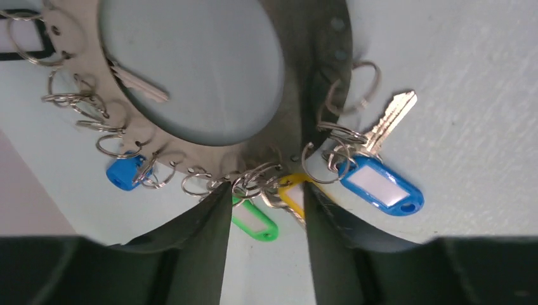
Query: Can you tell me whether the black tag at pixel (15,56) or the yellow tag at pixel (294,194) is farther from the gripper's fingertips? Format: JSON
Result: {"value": "black tag"}
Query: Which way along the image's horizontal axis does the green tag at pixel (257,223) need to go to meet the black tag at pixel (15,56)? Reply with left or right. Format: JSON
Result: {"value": "left"}
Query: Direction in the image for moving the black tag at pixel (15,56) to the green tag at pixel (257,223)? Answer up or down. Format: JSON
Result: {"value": "down"}
